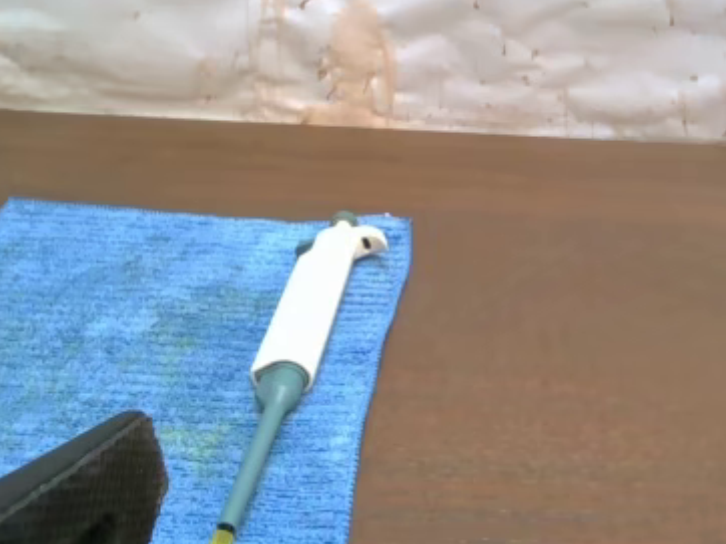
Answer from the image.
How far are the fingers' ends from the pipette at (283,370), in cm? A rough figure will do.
approximately 23 centimeters
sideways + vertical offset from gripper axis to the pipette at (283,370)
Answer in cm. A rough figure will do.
left 9 centimeters, down 13 centimeters
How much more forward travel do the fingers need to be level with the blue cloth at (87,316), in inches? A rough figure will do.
approximately 8 inches
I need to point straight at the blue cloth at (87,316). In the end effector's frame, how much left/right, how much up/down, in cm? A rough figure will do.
left 22 centimeters, down 14 centimeters
